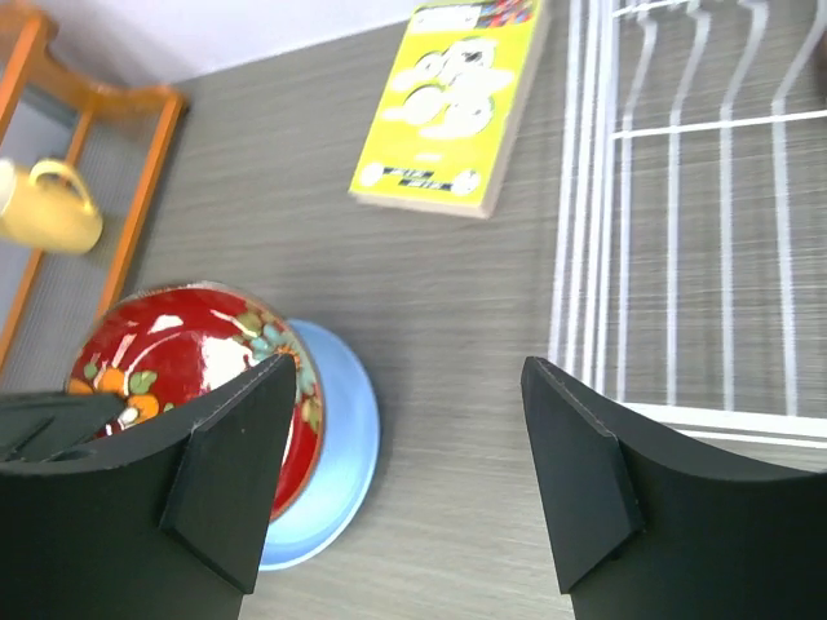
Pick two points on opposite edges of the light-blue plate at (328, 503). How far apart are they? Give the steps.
Physical span: about 15.9 cm
Edges: (313, 554), (339, 339)
Apparent span = sqrt((339 - 313)^2 + (554 - 339)^2) = 217 px
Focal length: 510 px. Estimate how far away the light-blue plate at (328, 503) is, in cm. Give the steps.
Distance = focal length * physical span / apparent span = 510 * 15.9 / 217 = 37.4 cm
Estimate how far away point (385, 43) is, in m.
0.510
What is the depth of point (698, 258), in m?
0.339
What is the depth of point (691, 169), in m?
0.356
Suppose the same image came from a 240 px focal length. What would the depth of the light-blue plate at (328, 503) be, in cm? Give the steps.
Distance = focal length * physical span / apparent span = 240 * 15.9 / 217 = 17.6 cm
